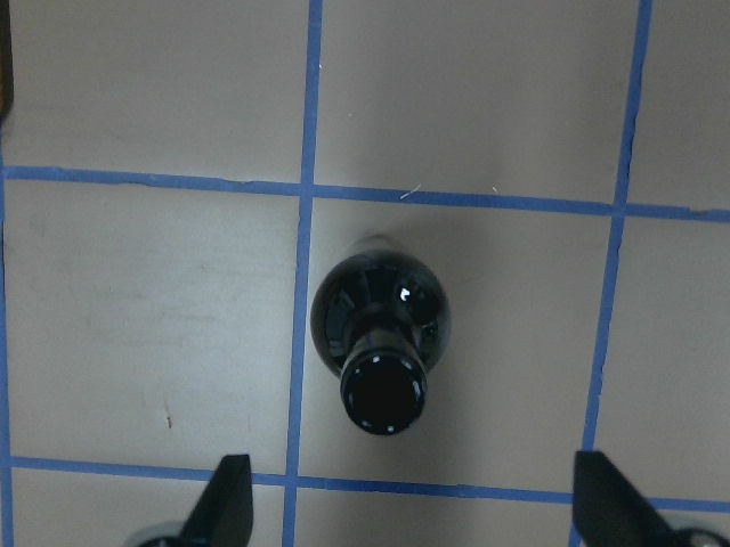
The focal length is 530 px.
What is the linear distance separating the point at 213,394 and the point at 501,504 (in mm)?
254

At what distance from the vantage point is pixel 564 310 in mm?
415

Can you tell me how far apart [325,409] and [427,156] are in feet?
0.710

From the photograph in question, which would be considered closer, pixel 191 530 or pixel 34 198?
pixel 191 530

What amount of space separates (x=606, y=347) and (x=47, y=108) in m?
0.470

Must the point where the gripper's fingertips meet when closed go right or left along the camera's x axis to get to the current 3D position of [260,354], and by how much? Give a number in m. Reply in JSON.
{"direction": "left", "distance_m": 0.099}

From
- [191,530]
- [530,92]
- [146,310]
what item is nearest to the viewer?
[191,530]

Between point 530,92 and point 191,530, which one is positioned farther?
point 530,92

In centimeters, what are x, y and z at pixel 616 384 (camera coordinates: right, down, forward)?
(19.7, 9.0, 42.2)

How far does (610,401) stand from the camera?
1.393ft

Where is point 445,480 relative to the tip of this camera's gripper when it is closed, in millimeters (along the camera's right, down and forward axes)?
(50, 113, 275)

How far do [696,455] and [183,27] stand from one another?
52.5cm

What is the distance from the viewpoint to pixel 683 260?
1.340 ft

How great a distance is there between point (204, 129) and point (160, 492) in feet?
0.984

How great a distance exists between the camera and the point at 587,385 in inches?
16.65

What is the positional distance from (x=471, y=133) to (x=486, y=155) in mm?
20

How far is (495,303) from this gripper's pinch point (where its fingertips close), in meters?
0.271

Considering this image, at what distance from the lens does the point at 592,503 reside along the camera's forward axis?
133mm

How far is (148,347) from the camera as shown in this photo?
423 mm

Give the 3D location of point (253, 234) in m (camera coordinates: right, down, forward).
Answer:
(-0.090, -0.030, 0.409)

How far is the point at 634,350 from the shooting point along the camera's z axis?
418 millimetres

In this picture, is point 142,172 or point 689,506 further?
point 689,506

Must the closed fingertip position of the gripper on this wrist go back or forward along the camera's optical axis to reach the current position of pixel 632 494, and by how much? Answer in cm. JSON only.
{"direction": "back", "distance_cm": 4.0}

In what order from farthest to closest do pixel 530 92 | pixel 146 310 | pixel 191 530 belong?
pixel 146 310 > pixel 530 92 > pixel 191 530

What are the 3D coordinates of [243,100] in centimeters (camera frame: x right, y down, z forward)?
(-9.5, -12.9, 39.6)

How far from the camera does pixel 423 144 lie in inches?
15.69

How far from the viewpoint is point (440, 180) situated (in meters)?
0.402
